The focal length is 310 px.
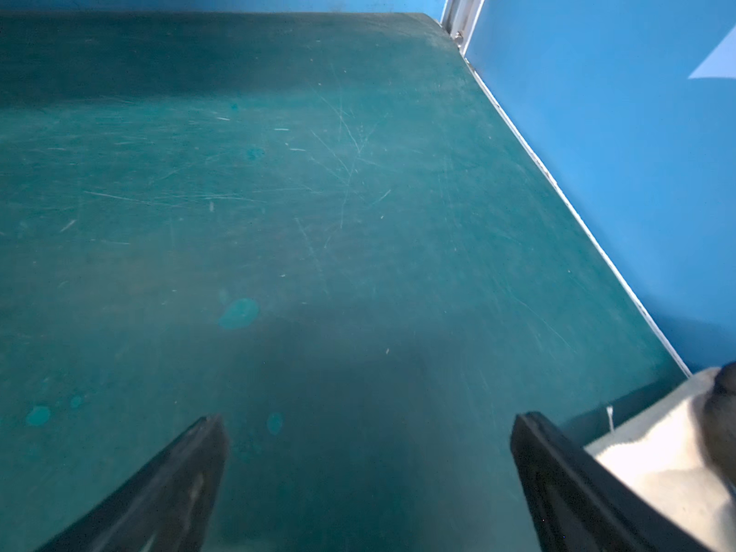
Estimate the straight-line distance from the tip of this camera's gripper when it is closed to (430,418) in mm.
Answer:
70

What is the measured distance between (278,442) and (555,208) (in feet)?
0.798

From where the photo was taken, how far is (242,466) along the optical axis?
137 mm

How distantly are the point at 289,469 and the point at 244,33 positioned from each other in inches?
13.61

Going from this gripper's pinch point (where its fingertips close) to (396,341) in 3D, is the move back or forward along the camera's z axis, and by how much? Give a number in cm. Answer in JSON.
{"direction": "forward", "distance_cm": 7.6}

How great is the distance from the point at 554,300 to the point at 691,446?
3.43 inches

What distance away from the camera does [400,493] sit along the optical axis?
142 mm

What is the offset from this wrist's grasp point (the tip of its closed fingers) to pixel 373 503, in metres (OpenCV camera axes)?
(-0.002, 0.045, 0.042)

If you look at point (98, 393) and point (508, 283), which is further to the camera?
point (508, 283)

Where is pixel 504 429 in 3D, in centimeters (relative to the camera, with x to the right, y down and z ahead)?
(6.9, 7.2, 16.1)

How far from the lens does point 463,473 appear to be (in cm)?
14.9

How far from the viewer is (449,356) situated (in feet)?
0.570

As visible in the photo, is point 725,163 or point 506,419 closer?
point 506,419

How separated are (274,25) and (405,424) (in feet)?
1.179

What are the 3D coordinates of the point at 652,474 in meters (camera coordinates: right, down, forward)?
(0.137, 0.089, 0.156)

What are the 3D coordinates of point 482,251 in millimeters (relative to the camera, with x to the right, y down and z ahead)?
(78, -16, 211)

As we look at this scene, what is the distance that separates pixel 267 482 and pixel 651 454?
0.599 ft

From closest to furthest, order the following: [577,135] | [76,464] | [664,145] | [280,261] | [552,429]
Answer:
[552,429], [76,464], [280,261], [664,145], [577,135]

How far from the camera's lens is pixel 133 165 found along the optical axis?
0.200m

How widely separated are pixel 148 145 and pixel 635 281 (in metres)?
0.374

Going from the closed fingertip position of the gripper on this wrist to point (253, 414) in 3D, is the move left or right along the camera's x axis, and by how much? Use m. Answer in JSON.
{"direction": "left", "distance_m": 0.057}

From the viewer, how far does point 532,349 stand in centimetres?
18.3

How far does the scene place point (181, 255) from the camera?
0.177 m

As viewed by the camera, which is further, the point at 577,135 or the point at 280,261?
the point at 577,135

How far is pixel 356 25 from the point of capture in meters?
0.327

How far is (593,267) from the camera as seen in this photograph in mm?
220

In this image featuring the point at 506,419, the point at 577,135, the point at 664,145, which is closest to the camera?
the point at 506,419
